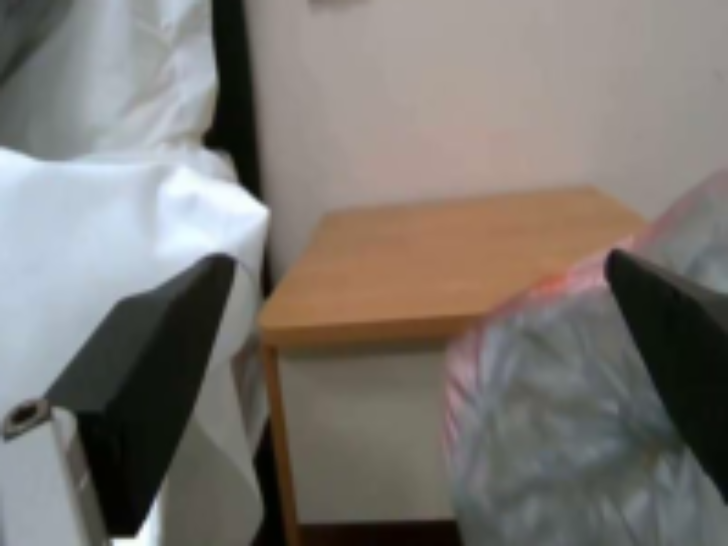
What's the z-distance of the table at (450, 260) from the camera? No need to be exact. About 17 inches
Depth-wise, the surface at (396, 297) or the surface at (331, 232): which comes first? The surface at (396, 297)
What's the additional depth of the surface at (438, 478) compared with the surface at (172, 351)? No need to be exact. About 11 inches
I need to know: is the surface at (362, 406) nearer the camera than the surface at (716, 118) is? Yes
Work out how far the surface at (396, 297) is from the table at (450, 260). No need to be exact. About 3 inches
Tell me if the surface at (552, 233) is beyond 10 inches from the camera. Yes
